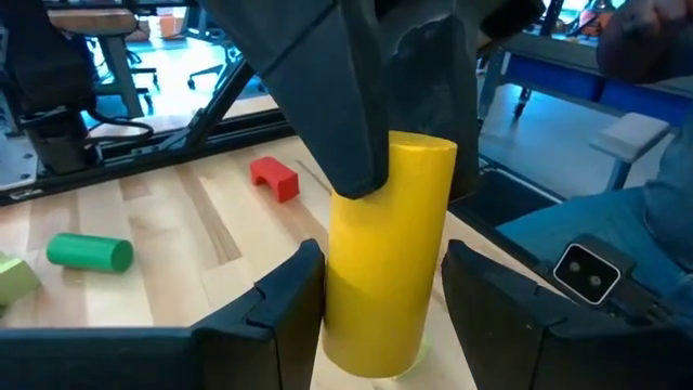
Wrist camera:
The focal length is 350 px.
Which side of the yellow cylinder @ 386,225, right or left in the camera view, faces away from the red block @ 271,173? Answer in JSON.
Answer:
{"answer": "right"}
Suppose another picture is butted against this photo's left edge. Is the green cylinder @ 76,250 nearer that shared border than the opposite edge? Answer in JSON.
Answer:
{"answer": "yes"}
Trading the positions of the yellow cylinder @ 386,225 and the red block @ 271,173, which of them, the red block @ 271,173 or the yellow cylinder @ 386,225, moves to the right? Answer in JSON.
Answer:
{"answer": "the red block"}
